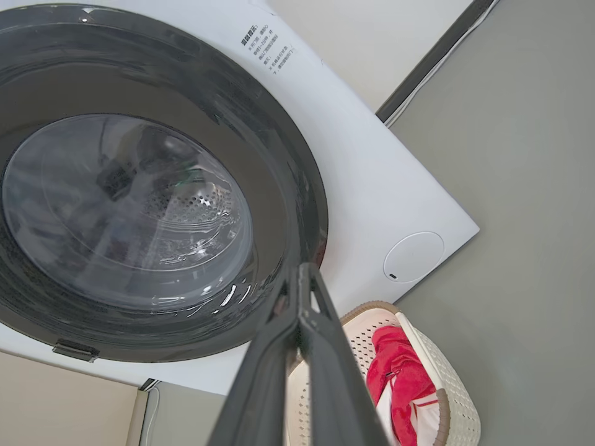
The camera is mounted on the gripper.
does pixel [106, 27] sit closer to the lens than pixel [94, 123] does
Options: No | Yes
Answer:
Yes
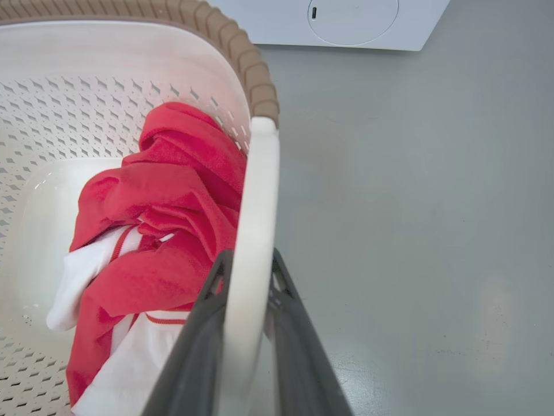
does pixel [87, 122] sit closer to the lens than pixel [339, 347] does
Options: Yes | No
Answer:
Yes
